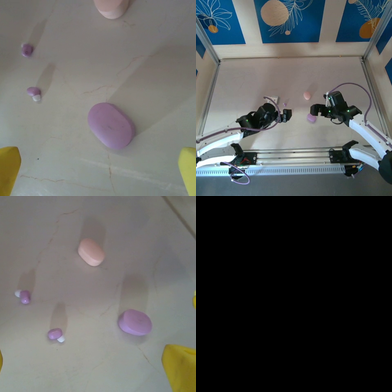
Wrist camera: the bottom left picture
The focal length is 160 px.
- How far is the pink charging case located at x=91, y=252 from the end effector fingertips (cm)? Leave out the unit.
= 25.2
